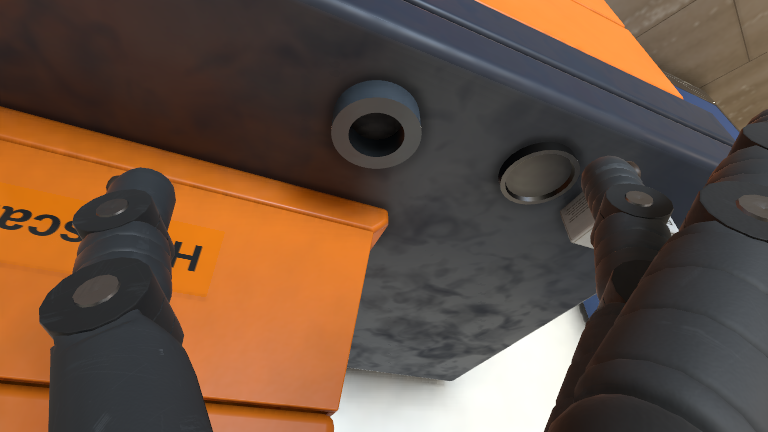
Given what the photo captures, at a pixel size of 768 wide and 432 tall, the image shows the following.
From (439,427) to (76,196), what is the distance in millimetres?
510

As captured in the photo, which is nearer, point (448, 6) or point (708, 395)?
point (708, 395)

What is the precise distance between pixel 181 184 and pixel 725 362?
0.807 ft

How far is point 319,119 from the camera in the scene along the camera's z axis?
0.755 ft

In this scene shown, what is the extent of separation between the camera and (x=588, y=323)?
8.7 centimetres

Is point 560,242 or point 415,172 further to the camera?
point 560,242

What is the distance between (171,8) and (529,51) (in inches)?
7.57

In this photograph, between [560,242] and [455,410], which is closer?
[560,242]

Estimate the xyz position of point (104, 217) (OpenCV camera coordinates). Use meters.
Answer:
(-0.073, 0.000, 0.109)

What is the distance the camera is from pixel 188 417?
0.224 feet

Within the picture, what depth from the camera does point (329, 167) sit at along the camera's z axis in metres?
0.258

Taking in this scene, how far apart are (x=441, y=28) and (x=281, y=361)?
183 mm

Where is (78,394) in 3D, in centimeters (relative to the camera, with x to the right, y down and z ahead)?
(-5.0, 2.9, 6.7)

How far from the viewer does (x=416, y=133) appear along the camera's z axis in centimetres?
22.0

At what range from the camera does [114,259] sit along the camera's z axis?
0.308 ft

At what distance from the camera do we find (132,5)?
0.596ft

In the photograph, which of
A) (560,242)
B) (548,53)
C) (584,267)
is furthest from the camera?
(584,267)

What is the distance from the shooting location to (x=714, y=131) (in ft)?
0.988

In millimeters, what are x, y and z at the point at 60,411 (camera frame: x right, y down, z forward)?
(-52, 32, 67)

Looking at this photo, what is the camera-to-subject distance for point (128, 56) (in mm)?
200

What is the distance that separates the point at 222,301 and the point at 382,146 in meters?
0.118

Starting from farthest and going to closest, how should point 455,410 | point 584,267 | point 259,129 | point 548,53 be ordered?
1. point 455,410
2. point 584,267
3. point 548,53
4. point 259,129

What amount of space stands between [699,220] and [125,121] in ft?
0.848
